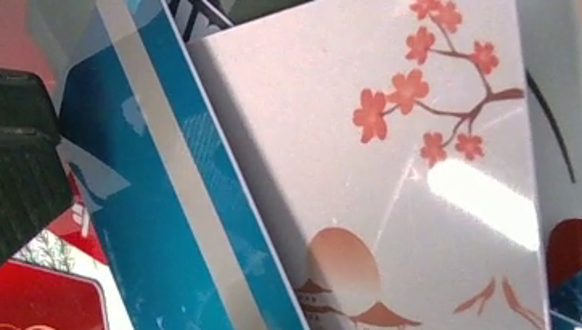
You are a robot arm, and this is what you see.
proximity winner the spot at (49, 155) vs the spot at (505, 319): spot at (505, 319)
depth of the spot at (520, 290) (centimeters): 7.9
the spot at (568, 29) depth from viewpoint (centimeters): 7.6
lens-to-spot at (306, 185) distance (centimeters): 9.7
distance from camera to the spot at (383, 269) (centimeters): 9.1
